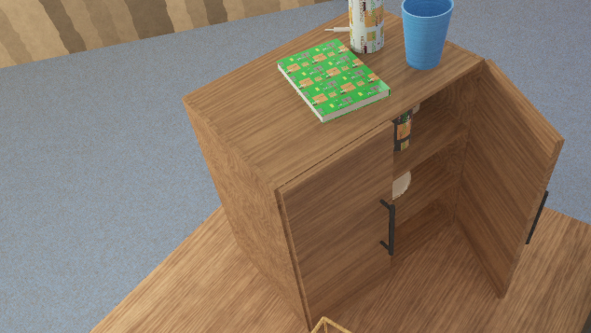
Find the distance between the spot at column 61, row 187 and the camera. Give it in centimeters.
268.5 centimeters

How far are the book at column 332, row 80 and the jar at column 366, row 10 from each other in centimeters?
13.7 centimeters

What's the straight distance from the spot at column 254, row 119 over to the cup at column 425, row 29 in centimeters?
32.6 centimeters

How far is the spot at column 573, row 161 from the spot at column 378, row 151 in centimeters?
192.2 centimeters

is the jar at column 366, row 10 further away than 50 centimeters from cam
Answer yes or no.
yes

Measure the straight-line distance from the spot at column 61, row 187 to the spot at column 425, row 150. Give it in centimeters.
231.8 centimeters

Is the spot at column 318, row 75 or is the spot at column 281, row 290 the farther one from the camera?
the spot at column 281, row 290

